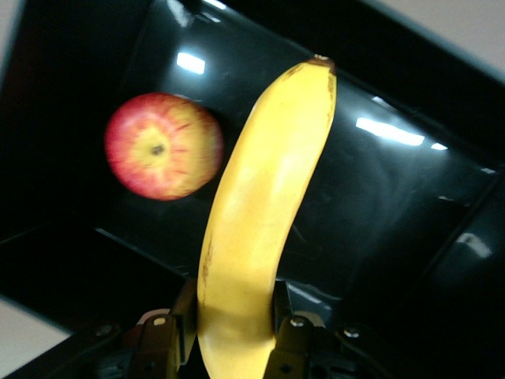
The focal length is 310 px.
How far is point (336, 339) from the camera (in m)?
0.110
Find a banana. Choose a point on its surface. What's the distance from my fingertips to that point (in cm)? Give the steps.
Where the fingertips would meet: pixel (235, 308), depth ~ 16.4 cm
Banana: pixel (269, 170), depth ~ 12.5 cm
Ahead = object depth - fingertip depth = 12.5 - 16.4 = -3.9 cm
Right of the fingertips ~ 1.6 cm
Down from the fingertips ~ -7.1 cm
Total distance = sqrt(ahead**2 + right**2 + down**2) = sqrt((-3.9)**2 + 1.6**2 + (-7.1)**2) = 8.3 cm
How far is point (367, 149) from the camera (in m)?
0.242
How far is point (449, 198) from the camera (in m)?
0.246
